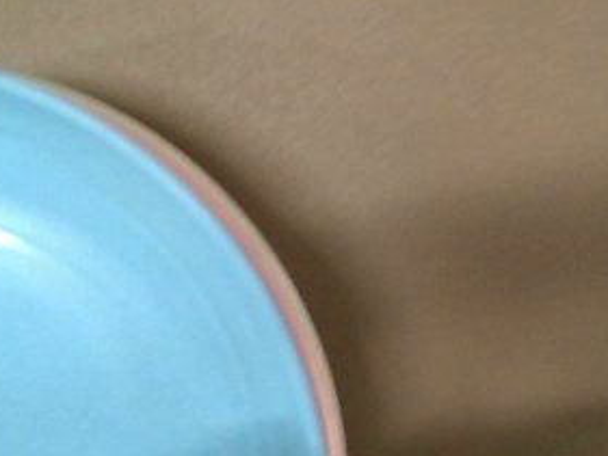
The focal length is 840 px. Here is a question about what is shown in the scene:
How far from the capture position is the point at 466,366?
0.21 meters

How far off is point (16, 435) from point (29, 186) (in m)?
0.07

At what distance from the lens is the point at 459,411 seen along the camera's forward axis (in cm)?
21.7

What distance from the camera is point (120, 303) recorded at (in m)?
0.22

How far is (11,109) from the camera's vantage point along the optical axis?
0.657 ft

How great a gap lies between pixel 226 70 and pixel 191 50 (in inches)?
0.41

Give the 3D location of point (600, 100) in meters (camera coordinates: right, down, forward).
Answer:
(0.074, -0.032, 0.203)

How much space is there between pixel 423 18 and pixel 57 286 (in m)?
0.12

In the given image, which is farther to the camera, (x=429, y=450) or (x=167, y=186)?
(x=429, y=450)

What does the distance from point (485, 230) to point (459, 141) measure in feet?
0.08

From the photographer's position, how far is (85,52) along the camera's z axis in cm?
22.5

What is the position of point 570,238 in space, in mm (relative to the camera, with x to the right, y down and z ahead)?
(67, 3, 208)

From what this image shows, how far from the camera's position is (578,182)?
20.6 centimetres

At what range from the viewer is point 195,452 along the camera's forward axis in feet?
0.71

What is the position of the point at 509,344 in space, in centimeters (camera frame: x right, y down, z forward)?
(5.3, 3.0, 21.3)

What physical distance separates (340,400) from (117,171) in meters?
0.08

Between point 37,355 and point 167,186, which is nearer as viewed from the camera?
point 167,186

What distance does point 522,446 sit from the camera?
0.21 meters

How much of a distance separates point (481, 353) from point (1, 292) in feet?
0.41

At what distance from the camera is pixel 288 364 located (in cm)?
20.1
